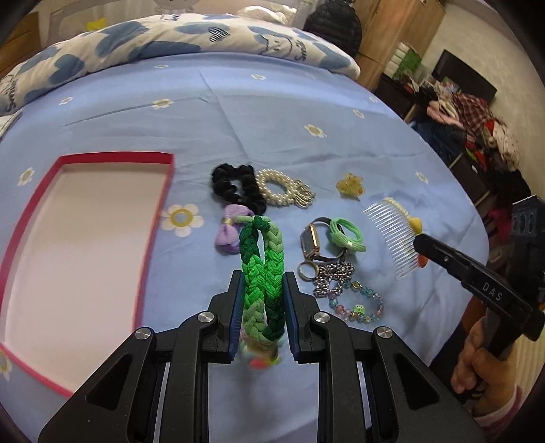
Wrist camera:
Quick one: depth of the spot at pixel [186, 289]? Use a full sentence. In camera coordinates, the spot at pixel [186, 289] has a depth of 18.0 cm.
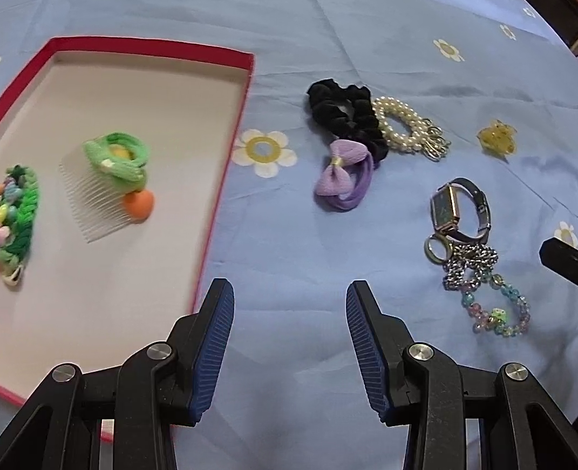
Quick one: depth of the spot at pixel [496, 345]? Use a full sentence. In camera coordinates, the spot at pixel [496, 345] has a depth of 20.5 cm.
